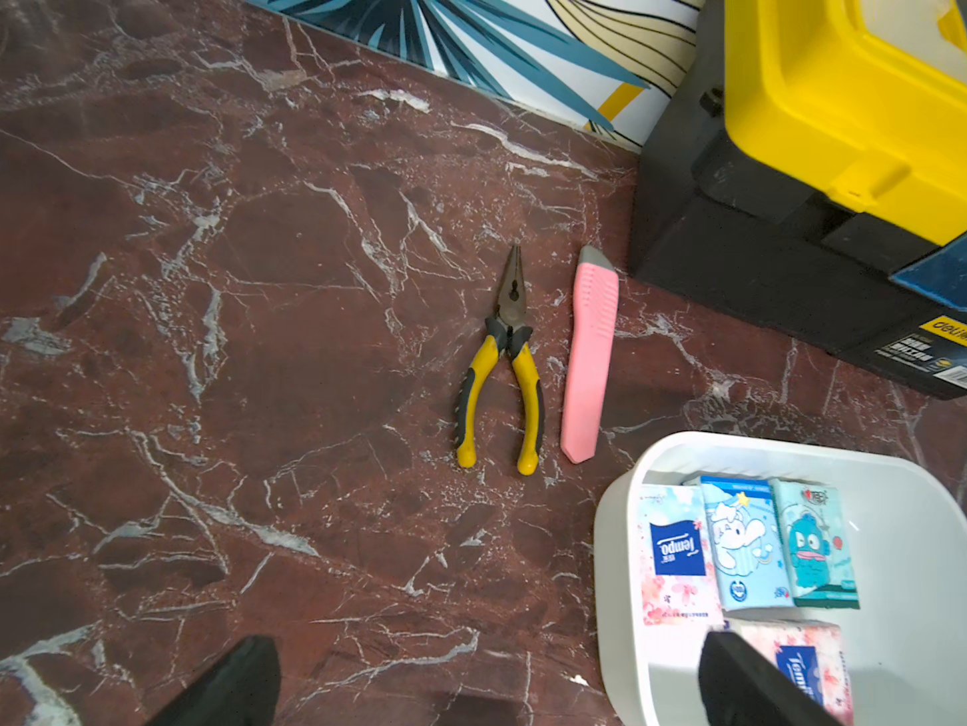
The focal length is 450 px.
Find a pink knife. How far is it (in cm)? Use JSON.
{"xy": [598, 279], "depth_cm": 33.6}
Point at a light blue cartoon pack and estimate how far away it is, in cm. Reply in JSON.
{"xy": [744, 540], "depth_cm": 27.8}
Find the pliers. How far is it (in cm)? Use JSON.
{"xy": [509, 329], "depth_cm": 30.8}
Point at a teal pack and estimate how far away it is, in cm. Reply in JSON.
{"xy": [811, 521], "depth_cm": 29.3}
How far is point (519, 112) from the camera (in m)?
0.394
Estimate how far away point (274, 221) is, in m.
0.300
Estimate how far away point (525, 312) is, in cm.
32.8
